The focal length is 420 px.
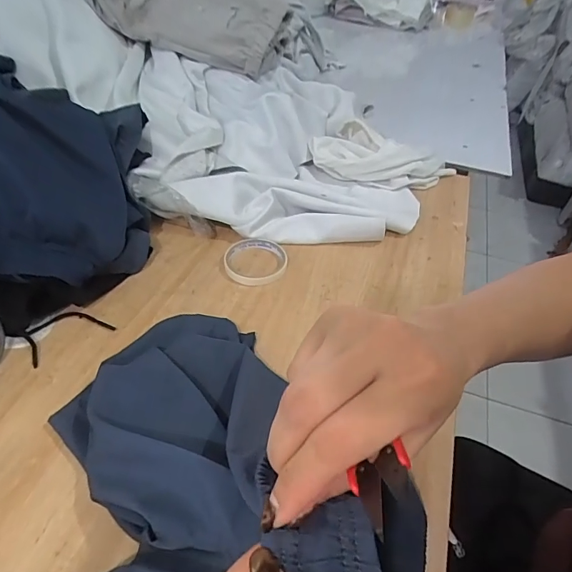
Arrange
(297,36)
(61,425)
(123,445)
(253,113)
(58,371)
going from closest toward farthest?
(123,445)
(61,425)
(58,371)
(253,113)
(297,36)

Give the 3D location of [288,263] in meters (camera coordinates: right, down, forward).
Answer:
(0.003, -0.031, 0.595)

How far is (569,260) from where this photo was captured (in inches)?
13.19

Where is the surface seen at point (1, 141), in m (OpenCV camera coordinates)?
(-0.323, -0.163, 0.477)

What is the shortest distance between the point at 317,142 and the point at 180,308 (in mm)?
424

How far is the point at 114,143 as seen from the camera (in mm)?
609

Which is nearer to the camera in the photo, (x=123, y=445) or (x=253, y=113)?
(x=123, y=445)

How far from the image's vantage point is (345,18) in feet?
5.315

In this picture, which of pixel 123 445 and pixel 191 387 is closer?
pixel 123 445

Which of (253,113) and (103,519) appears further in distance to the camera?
(253,113)

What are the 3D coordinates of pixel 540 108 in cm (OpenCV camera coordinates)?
(145.2, -101.6, 241.6)

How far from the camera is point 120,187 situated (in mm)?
574

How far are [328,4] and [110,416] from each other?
167.9 centimetres

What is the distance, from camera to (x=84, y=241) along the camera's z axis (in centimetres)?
48.8

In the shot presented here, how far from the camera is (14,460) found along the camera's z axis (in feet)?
1.278

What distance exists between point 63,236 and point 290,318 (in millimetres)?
277

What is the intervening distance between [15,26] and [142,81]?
198 mm

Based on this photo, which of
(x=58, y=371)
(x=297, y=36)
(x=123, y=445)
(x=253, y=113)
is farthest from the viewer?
(x=297, y=36)

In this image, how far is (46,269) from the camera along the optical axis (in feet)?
1.492

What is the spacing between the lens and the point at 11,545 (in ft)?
1.114

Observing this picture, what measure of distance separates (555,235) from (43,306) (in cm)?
226.6

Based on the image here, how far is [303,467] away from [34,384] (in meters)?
0.398

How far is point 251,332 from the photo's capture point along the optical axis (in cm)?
50.5
